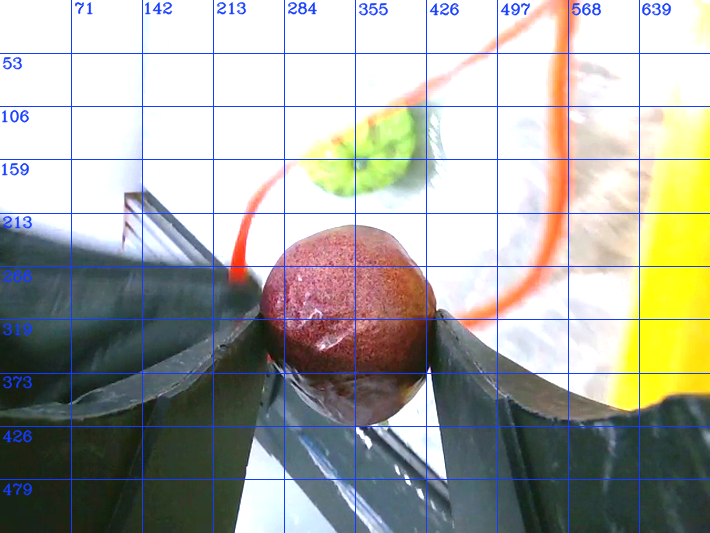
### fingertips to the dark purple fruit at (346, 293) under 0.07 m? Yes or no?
Yes.

